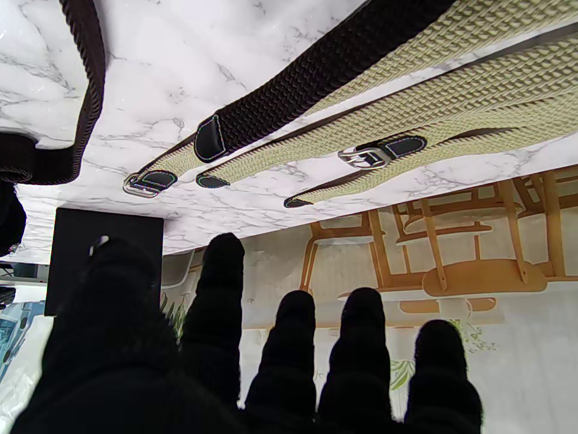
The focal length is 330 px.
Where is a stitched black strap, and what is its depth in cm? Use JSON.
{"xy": [387, 22], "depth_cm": 17.1}
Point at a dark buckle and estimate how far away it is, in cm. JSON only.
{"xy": [354, 157], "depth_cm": 31.8}
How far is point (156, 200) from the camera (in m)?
0.44
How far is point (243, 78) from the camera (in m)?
0.21
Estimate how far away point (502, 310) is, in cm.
52.6
